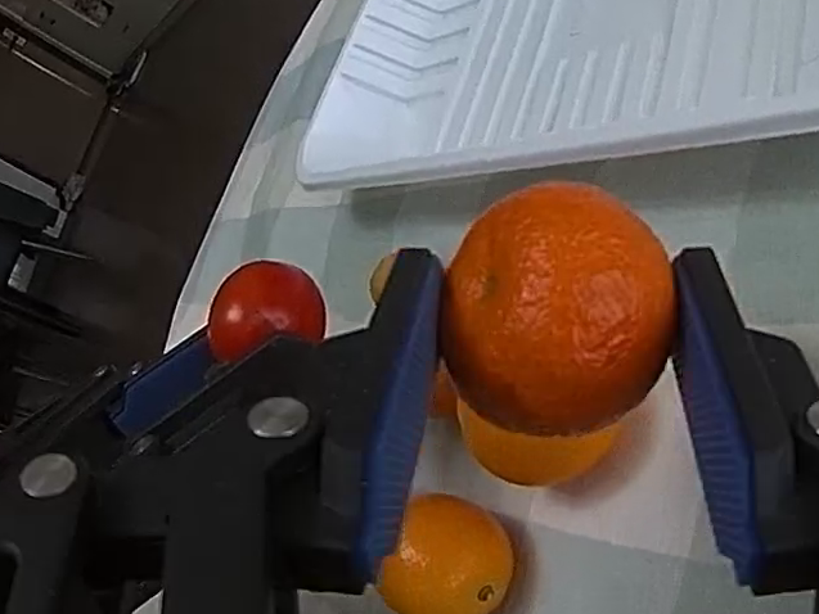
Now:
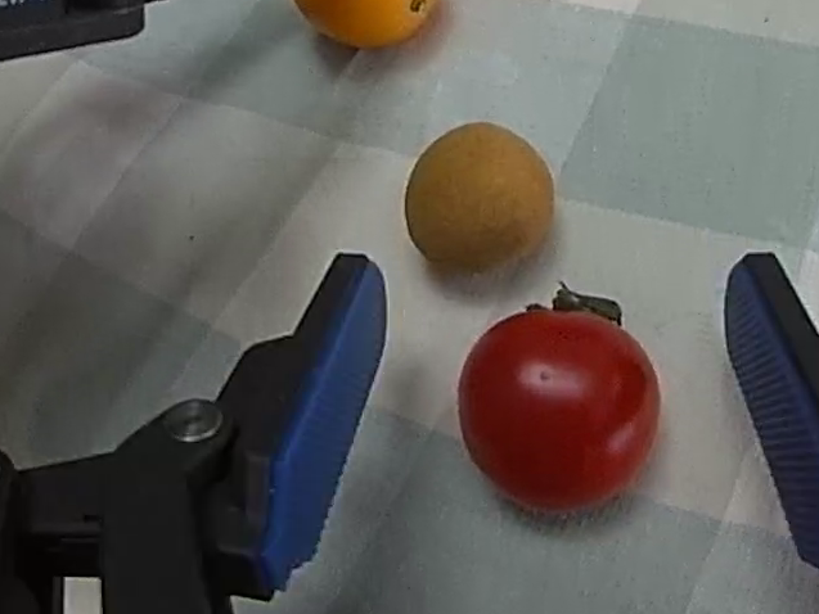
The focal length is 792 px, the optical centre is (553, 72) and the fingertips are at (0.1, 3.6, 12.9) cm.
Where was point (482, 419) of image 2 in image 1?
out of view
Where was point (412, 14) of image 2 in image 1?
[485, 602]
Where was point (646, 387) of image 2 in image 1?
out of view
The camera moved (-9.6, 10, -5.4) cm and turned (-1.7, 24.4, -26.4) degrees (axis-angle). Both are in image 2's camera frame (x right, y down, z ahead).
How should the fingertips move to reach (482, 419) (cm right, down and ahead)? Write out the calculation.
In image 1: out of view, so can't triangulate
Depth ≈ 11.1 cm
Right of the camera ≈ -1.1 cm
Down from the camera ≈ 5.2 cm
Offset = (right, down, depth) - fingertips = (-1.1, 5.2, 11.1) - (0.1, 3.6, 12.9) = (-1.2, 1.6, -1.8) cm
Between the fingers? maybe
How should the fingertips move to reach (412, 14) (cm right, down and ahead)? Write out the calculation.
In image 1: (485, 602)
Lens distortion: too large to triangulate
Depth ≈ 18.3 cm
Right of the camera = (x - centre x) · depth / focal length = (412 - 553) · 18.3 / 792 = -3.3 cm
Down from the camera = (y - centre y) · depth / focal length = (14 - 72) · 18.3 / 792 = -1.3 cm
Offset = (right, down, depth) - fingertips = (-3.3, -1.3, 18.3) - (0.1, 3.6, 12.9) = (-3.4, -4.9, 5.4) cm
Between the fingers? no
